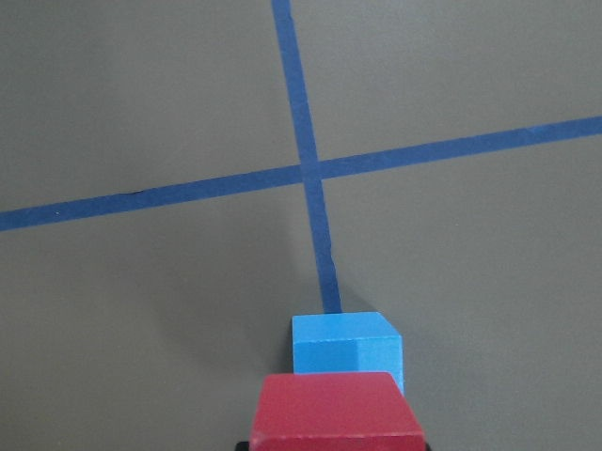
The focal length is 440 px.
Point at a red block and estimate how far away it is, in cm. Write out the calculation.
Pixel: (331, 411)
Edges: (257, 411), (411, 411)
Size in pixels = 411 − 257 = 154 px
Real size ≈ 4.8 cm
Depth = focal length × real size / size in pixels = 440 × 4.8 / 154 = 13.7 cm
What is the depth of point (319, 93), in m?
0.235
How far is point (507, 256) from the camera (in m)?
0.241
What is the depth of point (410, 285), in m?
0.240
